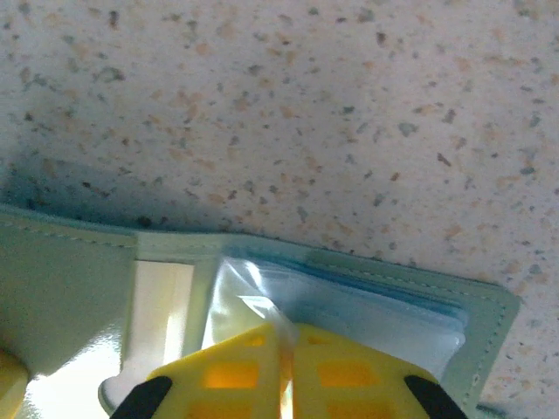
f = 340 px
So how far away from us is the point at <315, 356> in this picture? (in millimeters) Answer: 71 millimeters.
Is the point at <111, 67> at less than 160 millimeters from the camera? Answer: Yes.
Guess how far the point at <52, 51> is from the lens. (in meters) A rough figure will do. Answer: 0.08 meters.
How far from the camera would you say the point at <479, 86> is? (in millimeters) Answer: 77 millimeters.
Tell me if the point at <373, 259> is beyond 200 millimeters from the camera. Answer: No.
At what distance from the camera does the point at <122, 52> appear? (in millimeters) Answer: 78 millimeters.
